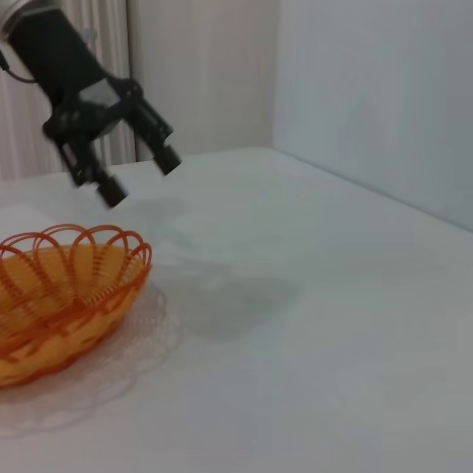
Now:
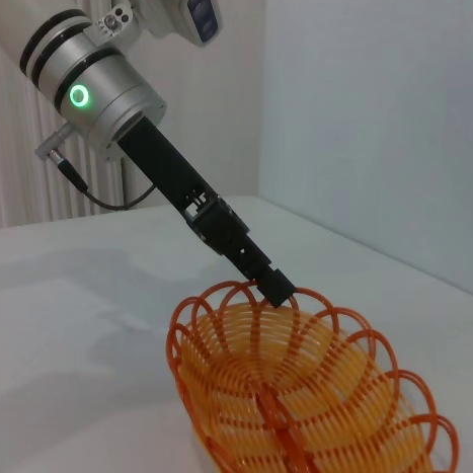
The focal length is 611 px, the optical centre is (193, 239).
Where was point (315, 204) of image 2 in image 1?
[329, 152]
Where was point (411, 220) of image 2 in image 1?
[427, 164]
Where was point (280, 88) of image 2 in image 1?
[295, 35]
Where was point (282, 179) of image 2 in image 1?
[296, 129]
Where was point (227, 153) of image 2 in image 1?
[239, 108]
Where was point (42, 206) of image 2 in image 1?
[53, 164]
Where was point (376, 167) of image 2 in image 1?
[392, 112]
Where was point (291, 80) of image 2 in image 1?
[306, 26]
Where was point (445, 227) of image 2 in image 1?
[460, 170]
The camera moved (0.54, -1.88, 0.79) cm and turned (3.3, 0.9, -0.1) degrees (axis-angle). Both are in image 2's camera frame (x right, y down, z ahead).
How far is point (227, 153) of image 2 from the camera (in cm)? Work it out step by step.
Same point in image 1: (239, 108)
Lens distortion: small
With the camera's turn undone = (239, 108) rotated by (-3.3, -0.9, 0.1) degrees = (229, 145)
Disparity in y = 145 − 153 = -8 px, too small to triangulate
Depth by eye ≈ 136.3 cm
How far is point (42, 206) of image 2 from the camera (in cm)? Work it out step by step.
Same point in image 1: (53, 164)
Lens distortion: small
With the camera's turn undone = (53, 164) rotated by (-3.3, -0.9, 0.1) degrees = (44, 199)
Disparity in y = 199 − 206 = -7 px, too small to triangulate
Depth by eye ≈ 207.4 cm
